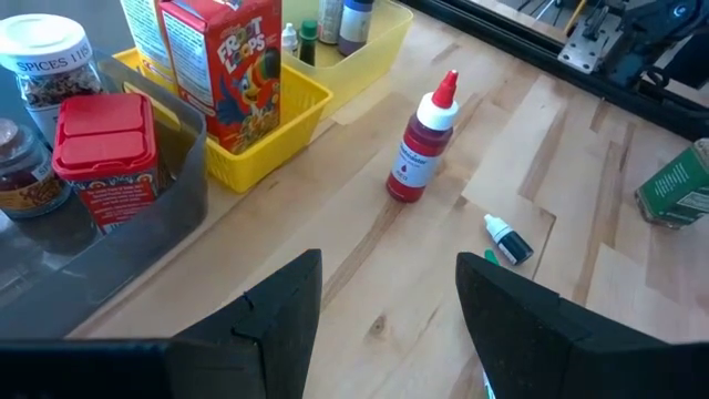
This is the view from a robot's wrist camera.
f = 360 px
For the fingers to line up with the yellow tray at (x=239, y=170), the hand should shift 95 millimetres left.
In the camera picture, the vertical way to aim at the green cap at (x=308, y=28) is up.
The side of the gripper that the green cap at (x=308, y=28) is on is the left.
Along where the gripper points, the separation between its tips and the small red-bodied bottle is 163 millimetres.
In my own camera frame, to point at the small red-bodied bottle I have to go up.
The fingertips would come level with the green-lidded spice jar at (x=672, y=194) after a forward move of 224 millimetres.
